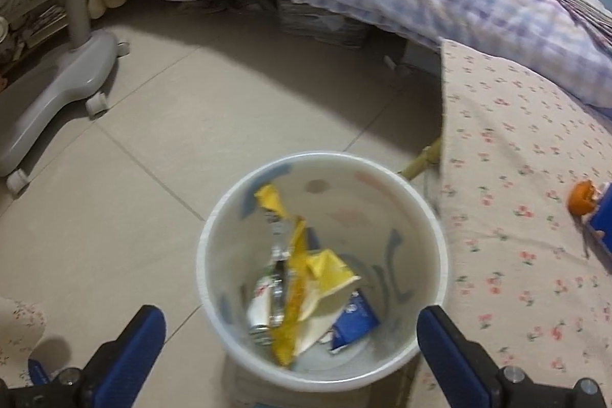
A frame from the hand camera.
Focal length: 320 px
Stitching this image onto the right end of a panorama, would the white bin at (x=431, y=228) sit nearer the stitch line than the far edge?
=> no
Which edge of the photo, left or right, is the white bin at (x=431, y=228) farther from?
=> left
